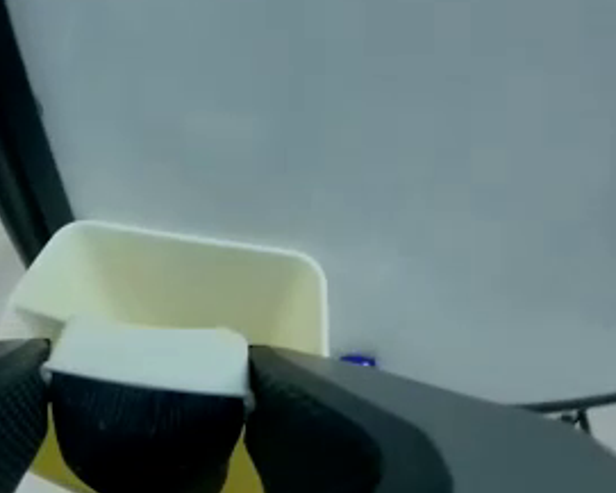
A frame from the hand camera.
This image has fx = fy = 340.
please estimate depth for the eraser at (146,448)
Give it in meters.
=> about 0.083 m
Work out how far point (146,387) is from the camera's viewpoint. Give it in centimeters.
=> about 7.8 cm
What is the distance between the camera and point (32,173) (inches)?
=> about 4.2 in
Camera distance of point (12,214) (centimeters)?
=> about 11.0 cm
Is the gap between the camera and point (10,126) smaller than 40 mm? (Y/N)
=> N
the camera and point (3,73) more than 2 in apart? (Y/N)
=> Y
